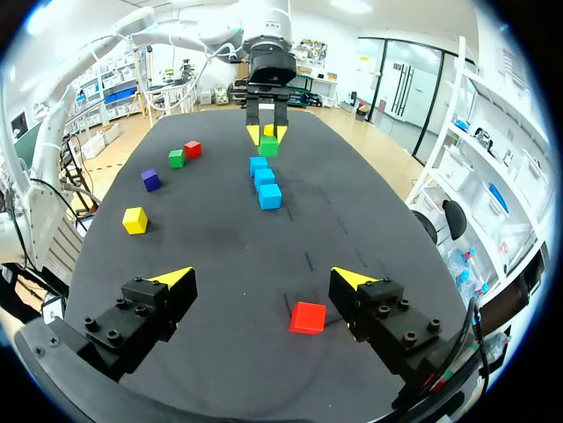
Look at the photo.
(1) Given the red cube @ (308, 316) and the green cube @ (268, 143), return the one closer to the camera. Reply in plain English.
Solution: The red cube is nearer the lens.
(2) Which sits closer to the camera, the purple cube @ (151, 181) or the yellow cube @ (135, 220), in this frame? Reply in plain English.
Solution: That would be the yellow cube.
